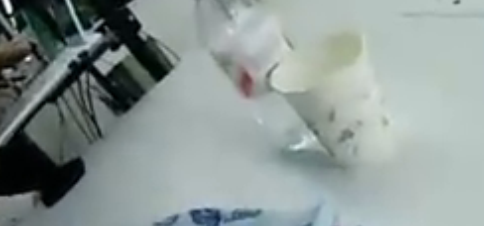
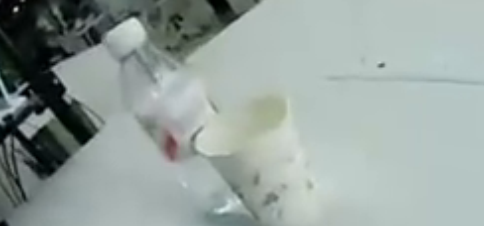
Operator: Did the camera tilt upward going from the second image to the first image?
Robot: no
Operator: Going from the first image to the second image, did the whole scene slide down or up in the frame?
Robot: down
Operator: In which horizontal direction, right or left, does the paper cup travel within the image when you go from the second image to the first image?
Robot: right
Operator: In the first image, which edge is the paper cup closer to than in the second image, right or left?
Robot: right
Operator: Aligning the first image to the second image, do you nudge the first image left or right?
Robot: left
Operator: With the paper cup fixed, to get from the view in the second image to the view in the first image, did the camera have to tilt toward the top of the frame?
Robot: no
